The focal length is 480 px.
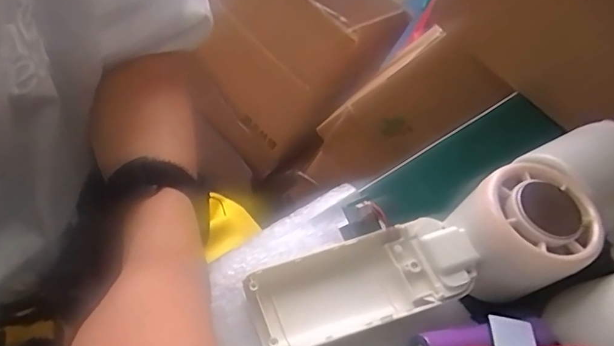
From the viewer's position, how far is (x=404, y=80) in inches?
23.25

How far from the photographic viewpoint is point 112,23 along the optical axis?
27.5 cm

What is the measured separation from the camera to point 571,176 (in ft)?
0.847

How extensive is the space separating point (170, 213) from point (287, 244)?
7.3 cm

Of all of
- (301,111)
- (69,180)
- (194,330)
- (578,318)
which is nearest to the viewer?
(194,330)

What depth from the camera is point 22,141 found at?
0.260 metres

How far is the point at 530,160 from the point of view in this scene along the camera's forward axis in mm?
262

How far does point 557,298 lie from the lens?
259mm

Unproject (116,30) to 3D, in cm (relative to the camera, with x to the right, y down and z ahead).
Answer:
(-11.5, -8.5, 27.9)

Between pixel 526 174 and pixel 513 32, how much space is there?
13.5cm

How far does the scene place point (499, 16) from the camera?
0.354 m

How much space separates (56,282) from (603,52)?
1.550 feet

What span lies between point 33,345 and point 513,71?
0.374 m

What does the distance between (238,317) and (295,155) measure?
58.6 cm

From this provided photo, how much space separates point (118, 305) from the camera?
0.175 metres

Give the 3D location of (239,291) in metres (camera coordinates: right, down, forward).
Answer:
(-0.035, 0.061, 0.239)

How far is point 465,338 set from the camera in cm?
23.0

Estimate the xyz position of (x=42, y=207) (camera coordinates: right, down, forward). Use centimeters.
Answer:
(-17.8, 2.3, 29.9)

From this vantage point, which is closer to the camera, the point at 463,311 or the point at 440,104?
the point at 463,311

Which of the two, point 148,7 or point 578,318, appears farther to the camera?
point 148,7

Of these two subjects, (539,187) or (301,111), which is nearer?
(539,187)

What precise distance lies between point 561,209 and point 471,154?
0.619ft

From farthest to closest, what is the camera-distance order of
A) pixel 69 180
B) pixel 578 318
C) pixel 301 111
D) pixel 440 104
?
pixel 301 111 → pixel 440 104 → pixel 69 180 → pixel 578 318
